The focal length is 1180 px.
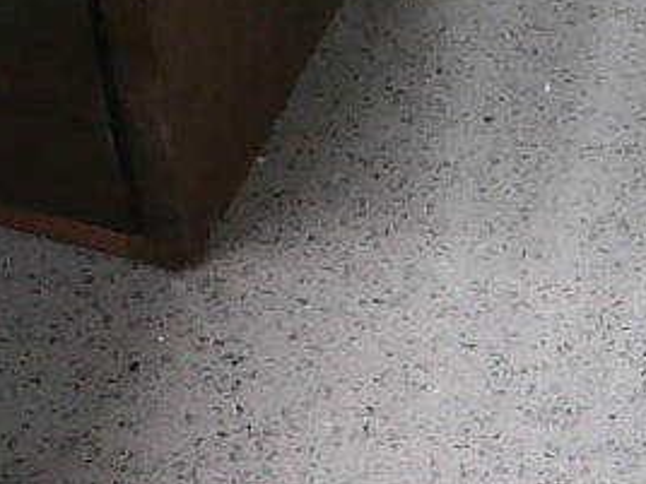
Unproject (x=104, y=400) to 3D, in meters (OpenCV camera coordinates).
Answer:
(-0.055, 0.040, 0.299)

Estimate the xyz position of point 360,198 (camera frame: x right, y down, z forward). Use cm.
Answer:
(1.1, -1.3, 34.5)

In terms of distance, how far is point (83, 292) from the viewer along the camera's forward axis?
0.322 meters

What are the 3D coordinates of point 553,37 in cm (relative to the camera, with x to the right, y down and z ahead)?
(7.6, -6.8, 39.5)

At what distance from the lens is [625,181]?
0.349 m

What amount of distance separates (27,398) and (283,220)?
87 millimetres

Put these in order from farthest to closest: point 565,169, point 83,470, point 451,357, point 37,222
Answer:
point 565,169 → point 37,222 → point 451,357 → point 83,470

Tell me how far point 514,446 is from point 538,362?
0.027 metres

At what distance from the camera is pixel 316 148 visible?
1.177 ft

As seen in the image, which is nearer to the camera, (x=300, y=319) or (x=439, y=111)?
(x=300, y=319)

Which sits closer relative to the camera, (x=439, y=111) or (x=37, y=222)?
(x=37, y=222)

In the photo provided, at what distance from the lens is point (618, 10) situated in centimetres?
40.3

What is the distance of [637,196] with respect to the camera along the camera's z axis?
345 mm

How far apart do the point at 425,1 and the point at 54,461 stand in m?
0.206

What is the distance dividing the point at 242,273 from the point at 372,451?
67mm

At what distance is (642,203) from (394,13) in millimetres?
112

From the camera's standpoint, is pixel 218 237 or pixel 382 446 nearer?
pixel 382 446

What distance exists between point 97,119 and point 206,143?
3.4 cm

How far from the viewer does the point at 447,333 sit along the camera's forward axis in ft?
1.025

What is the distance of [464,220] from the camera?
1.114 feet

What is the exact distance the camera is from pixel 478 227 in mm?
337

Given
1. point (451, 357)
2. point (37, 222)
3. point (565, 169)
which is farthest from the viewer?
point (565, 169)

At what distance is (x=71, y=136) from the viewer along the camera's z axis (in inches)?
11.63
